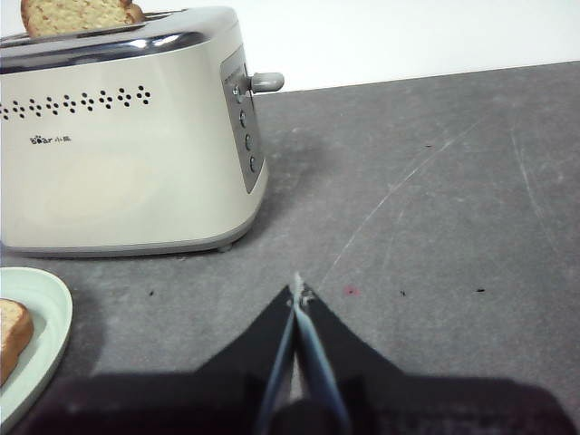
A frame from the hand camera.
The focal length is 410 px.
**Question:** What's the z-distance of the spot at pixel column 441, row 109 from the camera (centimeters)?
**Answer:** Approximately 58.1 centimeters.

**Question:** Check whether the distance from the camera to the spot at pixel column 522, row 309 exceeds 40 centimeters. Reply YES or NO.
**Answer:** NO

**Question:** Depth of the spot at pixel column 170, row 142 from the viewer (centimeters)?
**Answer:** Roughly 29.5 centimeters from the viewpoint.

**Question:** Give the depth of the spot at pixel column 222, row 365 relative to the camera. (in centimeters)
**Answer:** It's about 8.1 centimeters away.

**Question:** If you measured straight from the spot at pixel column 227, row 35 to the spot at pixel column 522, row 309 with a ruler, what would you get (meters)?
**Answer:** Best guess: 0.285 meters.

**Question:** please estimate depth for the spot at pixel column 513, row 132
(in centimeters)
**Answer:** Somewhere near 49.0 centimeters.

